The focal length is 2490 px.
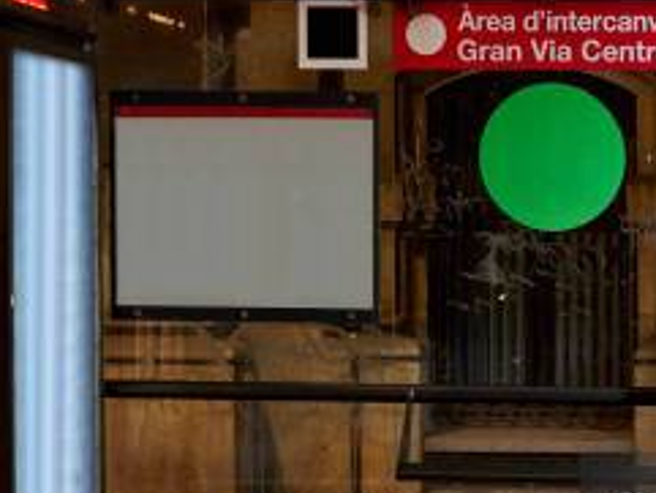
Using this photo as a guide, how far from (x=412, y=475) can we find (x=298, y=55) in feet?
7.25

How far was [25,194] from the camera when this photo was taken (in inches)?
431

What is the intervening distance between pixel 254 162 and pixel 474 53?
116 cm

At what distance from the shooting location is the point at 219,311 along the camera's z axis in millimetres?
11958

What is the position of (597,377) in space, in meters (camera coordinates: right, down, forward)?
(1.36, 0.66, 12.55)

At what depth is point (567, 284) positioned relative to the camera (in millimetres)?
12129

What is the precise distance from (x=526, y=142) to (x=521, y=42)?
0.63 m

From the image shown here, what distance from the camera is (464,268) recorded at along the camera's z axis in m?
12.3

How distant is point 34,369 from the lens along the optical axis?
11.1 meters

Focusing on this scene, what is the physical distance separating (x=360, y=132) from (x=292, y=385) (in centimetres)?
124

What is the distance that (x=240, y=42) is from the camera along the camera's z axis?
12022mm

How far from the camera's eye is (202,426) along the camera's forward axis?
12940 mm

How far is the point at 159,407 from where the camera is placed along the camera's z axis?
13157 millimetres

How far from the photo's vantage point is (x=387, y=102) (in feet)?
39.8

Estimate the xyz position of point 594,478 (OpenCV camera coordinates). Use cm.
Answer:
(121, 105, 1126)

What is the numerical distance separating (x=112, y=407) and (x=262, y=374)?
1.35m

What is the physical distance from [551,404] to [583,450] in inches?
49.3

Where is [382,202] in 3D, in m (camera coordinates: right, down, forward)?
(0.26, -0.21, 11.94)
